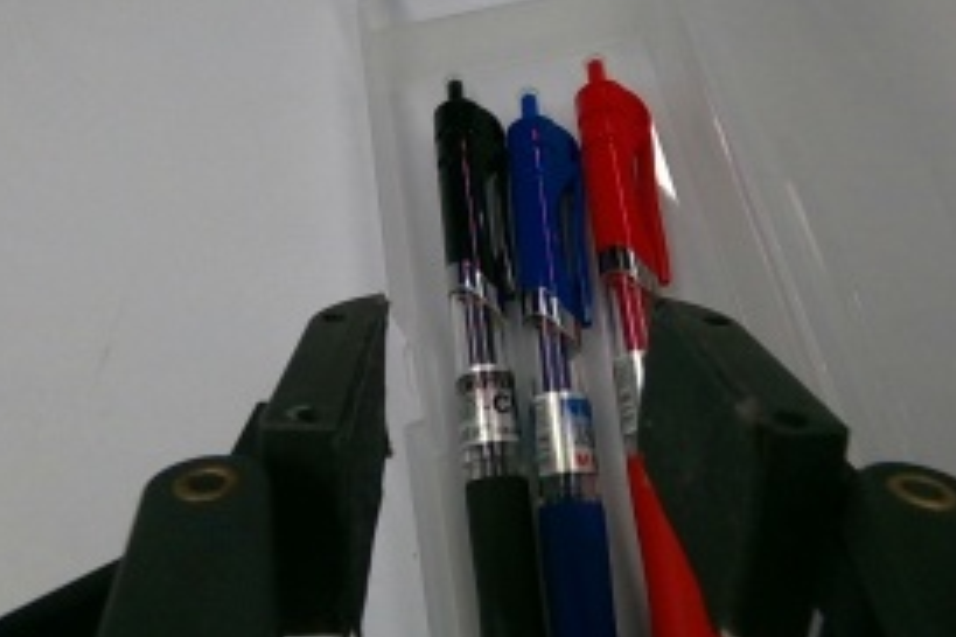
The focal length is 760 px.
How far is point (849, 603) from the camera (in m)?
0.065
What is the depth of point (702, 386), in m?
0.081
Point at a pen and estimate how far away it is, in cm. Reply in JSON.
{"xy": [548, 197], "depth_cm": 16.4}
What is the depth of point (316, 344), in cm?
8.9
